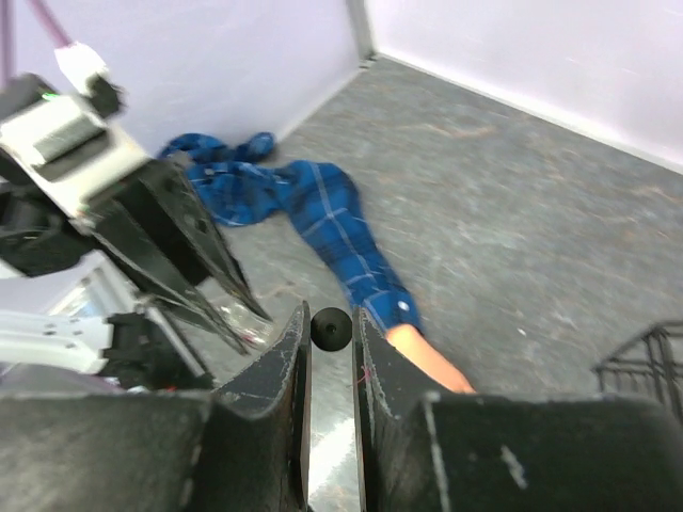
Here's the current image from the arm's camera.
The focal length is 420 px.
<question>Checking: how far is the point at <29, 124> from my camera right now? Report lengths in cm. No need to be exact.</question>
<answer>about 20 cm</answer>
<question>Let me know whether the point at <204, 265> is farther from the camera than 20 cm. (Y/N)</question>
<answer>Y</answer>
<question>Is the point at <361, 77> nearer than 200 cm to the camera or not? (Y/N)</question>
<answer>Y</answer>
